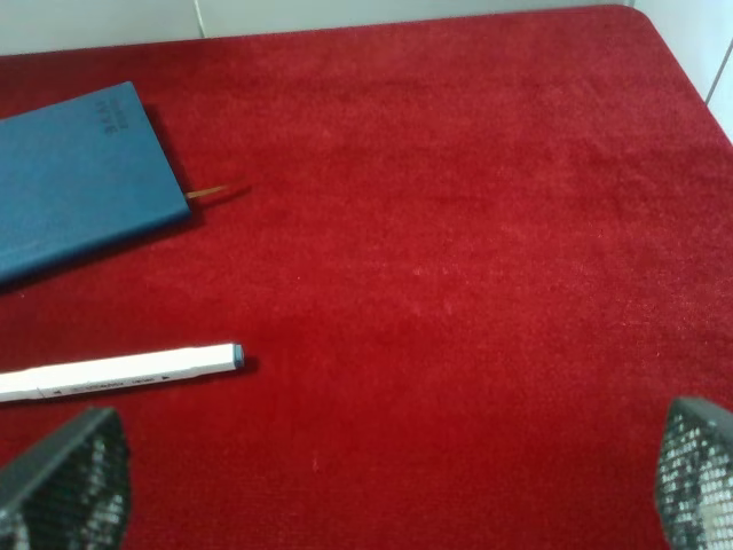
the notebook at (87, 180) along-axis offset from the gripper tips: 15.6 inches
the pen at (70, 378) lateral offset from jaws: 6.8 inches to the left
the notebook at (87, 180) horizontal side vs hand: left
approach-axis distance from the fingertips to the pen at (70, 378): 9.9 inches
